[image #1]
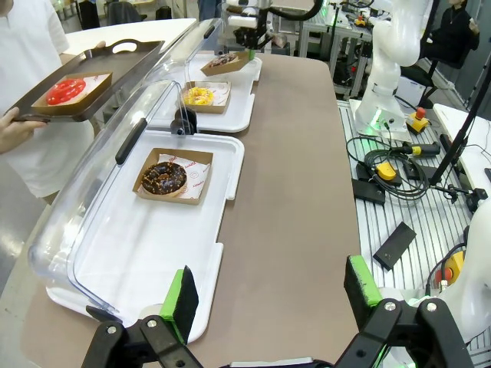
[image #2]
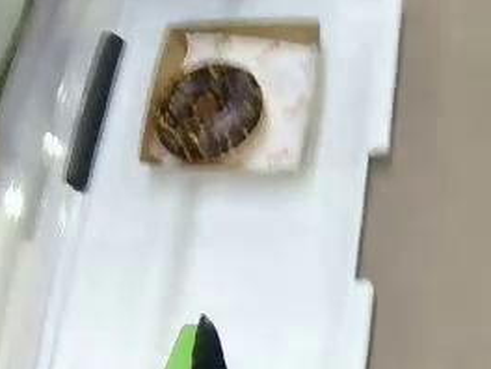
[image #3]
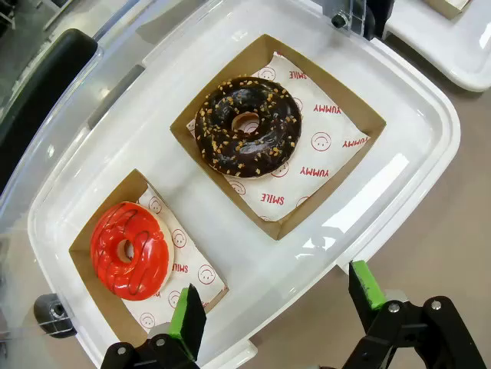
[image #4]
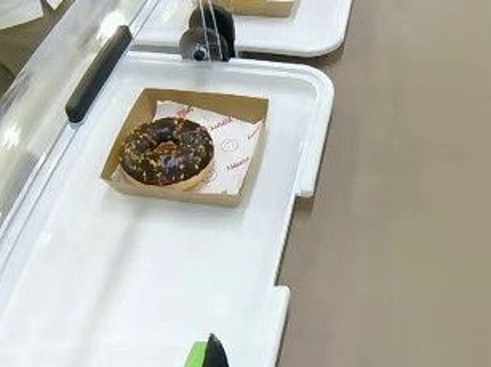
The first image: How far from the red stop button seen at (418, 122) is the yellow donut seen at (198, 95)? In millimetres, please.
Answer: 844
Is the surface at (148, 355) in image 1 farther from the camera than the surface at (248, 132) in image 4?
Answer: No.
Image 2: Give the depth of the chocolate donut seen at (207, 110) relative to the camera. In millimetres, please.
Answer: 547
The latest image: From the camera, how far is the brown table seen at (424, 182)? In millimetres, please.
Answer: 552
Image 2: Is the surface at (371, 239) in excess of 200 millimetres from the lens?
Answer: Yes.
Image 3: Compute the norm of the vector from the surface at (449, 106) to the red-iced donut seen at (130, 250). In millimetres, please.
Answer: 330
